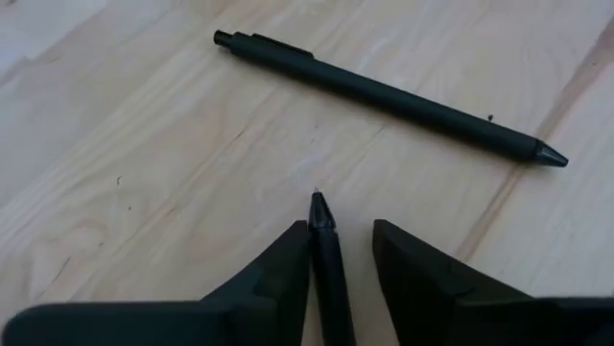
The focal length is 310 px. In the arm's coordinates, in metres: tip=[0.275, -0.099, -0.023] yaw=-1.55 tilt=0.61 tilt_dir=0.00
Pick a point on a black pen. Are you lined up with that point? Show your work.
Black pen: pixel (324, 259)
Where the gripper would land if lowered vertically: (338, 230)
Offset right in the picture ≈ -0.005 m
Offset up in the picture ≈ -0.010 m
Picture right, in the arm's axes = (cos(yaw), sin(yaw)) = (cos(-1.55), sin(-1.55)) = (0.021, -1.000)
Picture up, in the arm's axes = (-sin(yaw), cos(yaw)) = (1.000, 0.021)
Move = offset right · picture right + offset up · picture up = -0.005 · (0.021, -1.000) + (-0.010) · (1.000, 0.021) = (-0.010, 0.005) m
New position = tip + move = (0.275, -0.099) + (-0.010, 0.005) = (0.265, -0.094) m
Length of the move = √((-0.010)² + 0.005²) = 0.011 m
Lined up (within 0.02 m)? 0.011 < 0.02, so yes
